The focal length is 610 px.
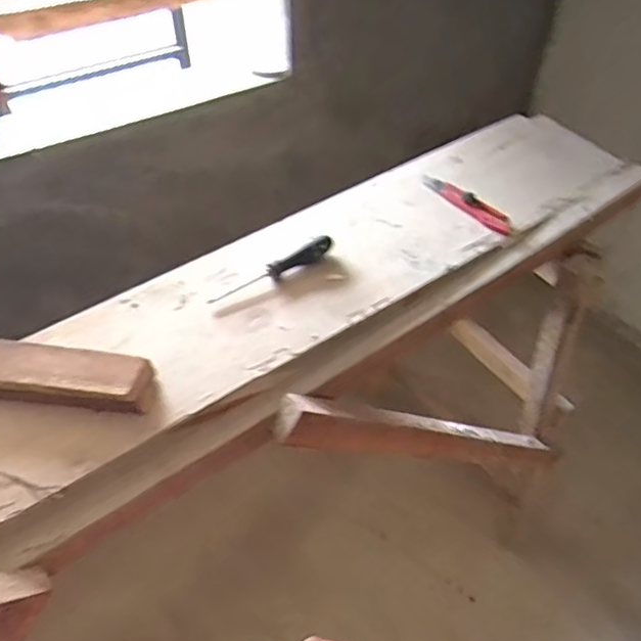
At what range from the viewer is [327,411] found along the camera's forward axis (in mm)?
724

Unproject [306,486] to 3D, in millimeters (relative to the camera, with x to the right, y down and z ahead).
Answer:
(-34, 398, 1475)

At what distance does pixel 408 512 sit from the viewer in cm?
149.9

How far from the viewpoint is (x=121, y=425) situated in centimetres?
67.1

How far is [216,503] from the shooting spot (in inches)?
56.55

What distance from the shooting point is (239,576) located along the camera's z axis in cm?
143.8

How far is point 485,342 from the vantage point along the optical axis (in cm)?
129.3

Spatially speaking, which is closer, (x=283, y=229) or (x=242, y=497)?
(x=283, y=229)

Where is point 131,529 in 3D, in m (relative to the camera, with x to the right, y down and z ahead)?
(-0.419, 0.463, 1.367)

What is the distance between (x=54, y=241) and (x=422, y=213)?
31.27 inches

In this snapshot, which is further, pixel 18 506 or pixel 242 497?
pixel 242 497

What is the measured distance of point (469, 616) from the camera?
4.921 feet

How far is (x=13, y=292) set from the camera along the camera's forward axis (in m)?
1.31

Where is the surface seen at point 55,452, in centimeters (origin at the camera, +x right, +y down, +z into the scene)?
(-28.2, 14.1, 65.8)

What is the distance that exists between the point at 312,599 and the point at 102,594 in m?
0.47

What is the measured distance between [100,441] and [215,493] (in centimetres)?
81.9

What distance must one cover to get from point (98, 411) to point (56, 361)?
7.9cm

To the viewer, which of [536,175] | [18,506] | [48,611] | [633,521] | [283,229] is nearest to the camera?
[18,506]

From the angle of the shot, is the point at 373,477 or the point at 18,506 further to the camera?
the point at 373,477

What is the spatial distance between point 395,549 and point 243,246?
0.95 metres

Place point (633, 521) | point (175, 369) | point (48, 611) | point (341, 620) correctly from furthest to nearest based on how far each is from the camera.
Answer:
point (633, 521), point (341, 620), point (48, 611), point (175, 369)

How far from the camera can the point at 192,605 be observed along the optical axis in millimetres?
1400

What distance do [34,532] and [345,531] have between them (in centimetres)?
97.0
